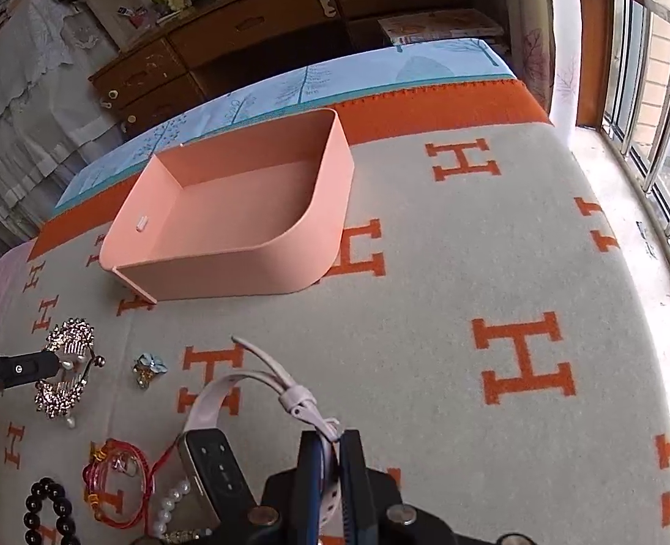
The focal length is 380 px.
Depth comparison between the spot at pixel (224, 130) and the spot at pixel (544, 315): which is farther?
The spot at pixel (224, 130).

What depth does the camera see the spot at pixel (436, 389) at? [inches] Don't use digits.
Seven inches.

What's the distance from my viewpoint to the spot at pixel (24, 332)? [inches] Don't use digits.
Thirteen inches.

How far does the camera sit from the spot at pixel (592, 215)? [inches] Don't use digits.
Eight inches.

